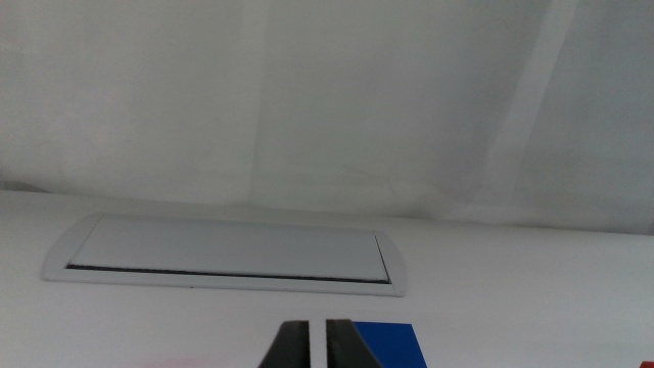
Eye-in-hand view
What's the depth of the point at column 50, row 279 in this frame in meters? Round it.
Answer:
0.38
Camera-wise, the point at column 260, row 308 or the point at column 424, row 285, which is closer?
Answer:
point at column 260, row 308
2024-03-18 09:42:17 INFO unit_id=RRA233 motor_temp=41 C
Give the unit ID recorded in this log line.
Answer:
RRA233
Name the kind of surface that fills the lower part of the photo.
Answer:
A plain white tabletop
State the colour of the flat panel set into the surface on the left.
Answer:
Light grey
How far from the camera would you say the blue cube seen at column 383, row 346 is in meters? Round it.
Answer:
0.30
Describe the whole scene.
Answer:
A white surface with a long grey panel set into it stretches across the view, with a pale, translucent sheet or curtain behind it. Two dark gripper fingers reach in from the bottom edge, with a blue object just beside them. A bit of something red shows at the lower right edge.
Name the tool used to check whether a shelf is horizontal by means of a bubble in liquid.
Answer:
A spirit level
